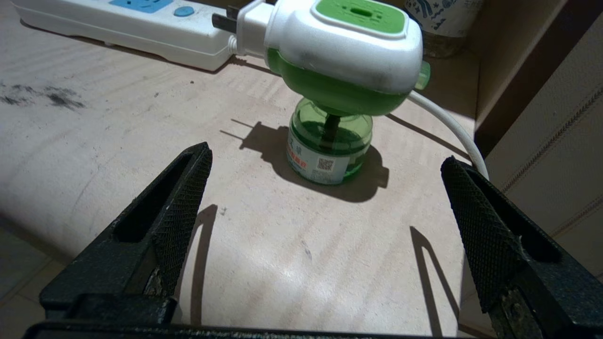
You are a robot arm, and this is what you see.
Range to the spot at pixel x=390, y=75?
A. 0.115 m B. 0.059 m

A

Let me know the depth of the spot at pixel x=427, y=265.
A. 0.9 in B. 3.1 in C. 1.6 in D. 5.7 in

D

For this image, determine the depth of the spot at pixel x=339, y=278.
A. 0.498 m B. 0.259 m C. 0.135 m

C

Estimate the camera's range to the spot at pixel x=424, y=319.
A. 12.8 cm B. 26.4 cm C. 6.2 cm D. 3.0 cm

A

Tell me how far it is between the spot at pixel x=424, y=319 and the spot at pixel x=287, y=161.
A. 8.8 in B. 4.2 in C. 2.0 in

B

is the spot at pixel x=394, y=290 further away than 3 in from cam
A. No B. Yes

B

